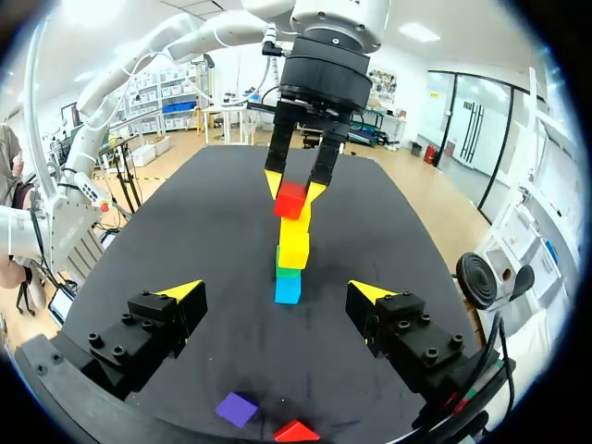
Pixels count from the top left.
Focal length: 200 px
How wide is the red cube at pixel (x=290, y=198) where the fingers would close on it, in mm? It measures about 32 millimeters.
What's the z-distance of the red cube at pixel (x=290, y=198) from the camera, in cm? The red cube at pixel (x=290, y=198) sits about 22.0 centimeters away.
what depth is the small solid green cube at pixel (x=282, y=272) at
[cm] Looks like 23.0 centimeters.
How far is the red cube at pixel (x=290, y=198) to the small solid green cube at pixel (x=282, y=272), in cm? That's roughly 8.9 centimeters.
